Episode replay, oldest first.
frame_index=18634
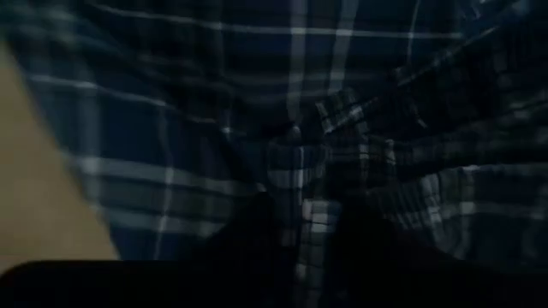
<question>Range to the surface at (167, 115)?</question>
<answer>approx. 12.0 cm</answer>
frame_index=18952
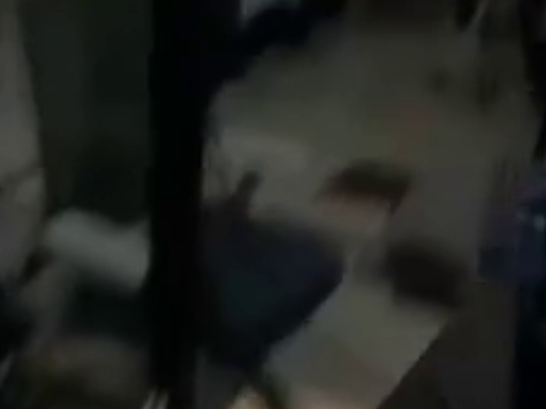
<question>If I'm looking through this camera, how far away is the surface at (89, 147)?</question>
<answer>approx. 170.5 cm</answer>
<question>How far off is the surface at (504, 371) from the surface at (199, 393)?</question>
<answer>approx. 72.7 cm</answer>
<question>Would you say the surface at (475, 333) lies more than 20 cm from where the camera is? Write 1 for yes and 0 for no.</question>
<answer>0</answer>
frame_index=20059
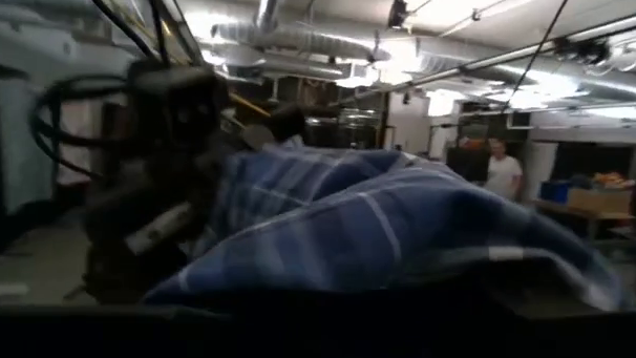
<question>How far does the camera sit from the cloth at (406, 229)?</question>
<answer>approx. 7.9 cm</answer>
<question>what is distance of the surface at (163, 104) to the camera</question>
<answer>approx. 22.9 cm</answer>
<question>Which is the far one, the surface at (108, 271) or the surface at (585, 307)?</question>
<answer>the surface at (108, 271)</answer>
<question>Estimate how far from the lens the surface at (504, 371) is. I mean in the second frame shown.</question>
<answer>approx. 7.5 cm</answer>
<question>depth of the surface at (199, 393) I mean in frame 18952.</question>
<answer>approx. 77.8 cm</answer>
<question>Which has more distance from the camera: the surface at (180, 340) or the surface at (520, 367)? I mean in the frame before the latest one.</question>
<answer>the surface at (180, 340)</answer>
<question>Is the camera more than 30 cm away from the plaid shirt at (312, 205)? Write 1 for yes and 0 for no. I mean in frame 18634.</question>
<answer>0</answer>
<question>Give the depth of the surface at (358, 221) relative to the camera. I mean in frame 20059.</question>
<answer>approx. 7.9 cm</answer>
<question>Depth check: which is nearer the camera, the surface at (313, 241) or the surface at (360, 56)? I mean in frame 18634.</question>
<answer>the surface at (313, 241)</answer>
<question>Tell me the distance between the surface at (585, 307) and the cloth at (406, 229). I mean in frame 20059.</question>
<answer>approx. 3.5 cm</answer>
